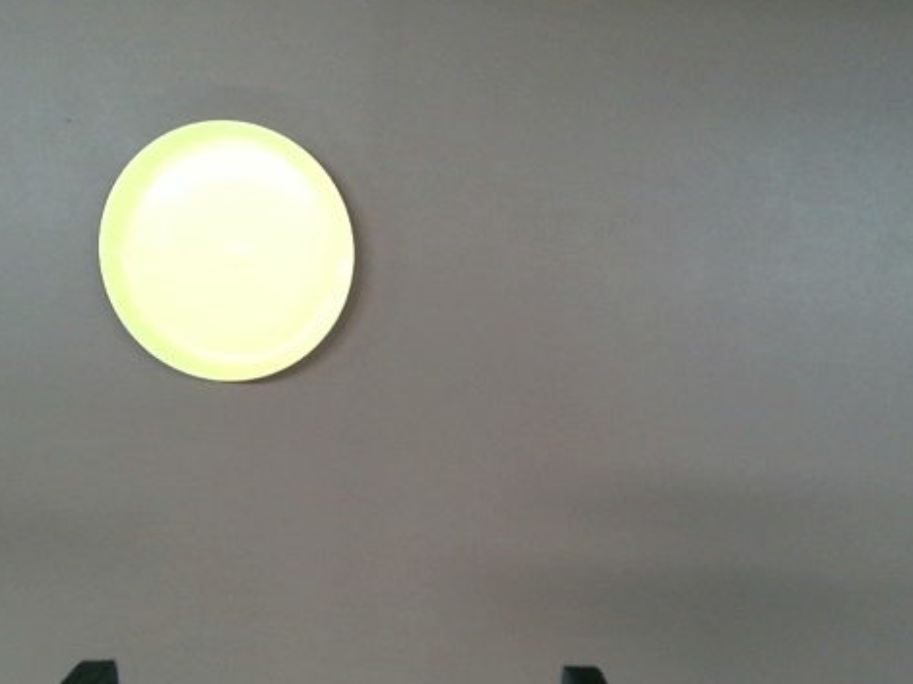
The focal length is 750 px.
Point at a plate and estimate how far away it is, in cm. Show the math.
Location: (227, 239)
Edges: (226, 121), (226, 380)
Span in the image = 380 - 121 = 259 px
Real span ~ 18.5 cm
Depth = focal length * real span / span in the image = 750 * 18.5 / 259 = 53.6 cm
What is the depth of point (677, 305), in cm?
55.4
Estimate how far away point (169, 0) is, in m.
0.527
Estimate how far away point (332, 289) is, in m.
0.548
